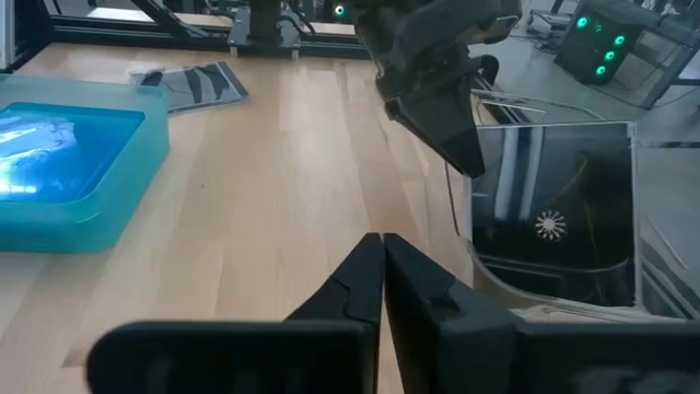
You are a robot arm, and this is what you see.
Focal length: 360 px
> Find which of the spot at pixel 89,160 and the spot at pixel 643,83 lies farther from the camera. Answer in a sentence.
As for the spot at pixel 89,160 and the spot at pixel 643,83, the farther away is the spot at pixel 643,83.
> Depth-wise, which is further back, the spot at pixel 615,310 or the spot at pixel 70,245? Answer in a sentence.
Checking the spot at pixel 615,310 against the spot at pixel 70,245, the farther from the camera turns out to be the spot at pixel 70,245.
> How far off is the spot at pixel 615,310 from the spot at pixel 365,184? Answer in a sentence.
The distance separating the spot at pixel 365,184 and the spot at pixel 615,310 is roughly 248 mm.
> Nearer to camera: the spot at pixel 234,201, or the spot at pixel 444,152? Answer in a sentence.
Between the spot at pixel 234,201 and the spot at pixel 444,152, the one more in the foreground is the spot at pixel 444,152.
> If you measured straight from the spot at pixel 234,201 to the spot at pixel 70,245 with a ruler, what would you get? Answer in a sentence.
A string stretched from the spot at pixel 234,201 to the spot at pixel 70,245 would measure 137 mm.
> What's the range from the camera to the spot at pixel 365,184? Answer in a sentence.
From the viewpoint of this photo, the spot at pixel 365,184 is 401 mm away.
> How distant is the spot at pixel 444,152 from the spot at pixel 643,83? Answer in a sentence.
The distance separating the spot at pixel 643,83 and the spot at pixel 444,152 is roughly 3374 mm.
